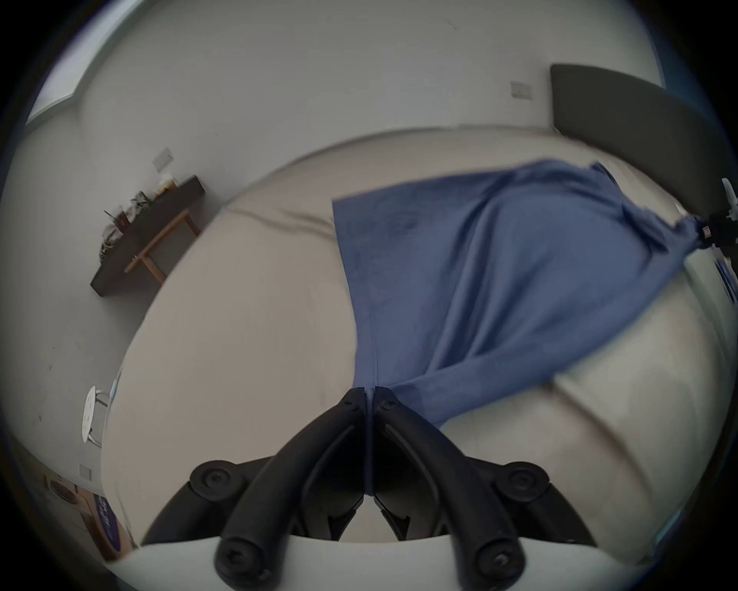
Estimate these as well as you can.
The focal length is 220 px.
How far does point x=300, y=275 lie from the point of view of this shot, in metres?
0.294 metres
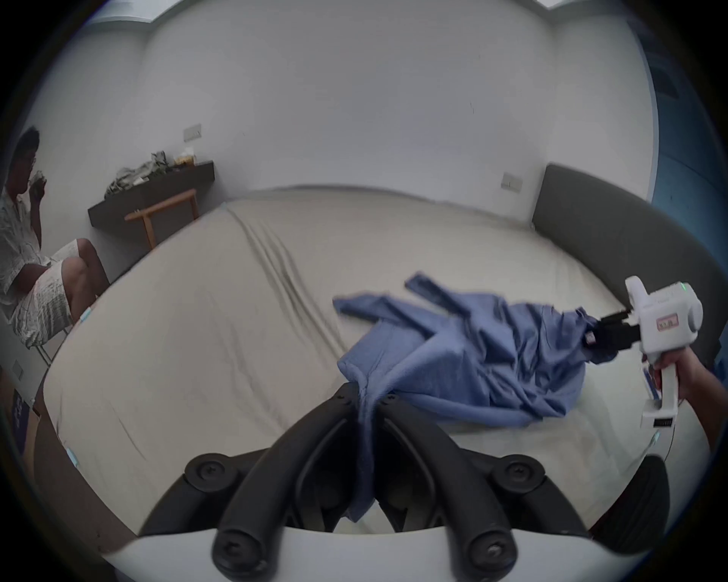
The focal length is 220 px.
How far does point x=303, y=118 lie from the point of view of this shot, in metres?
0.949 metres
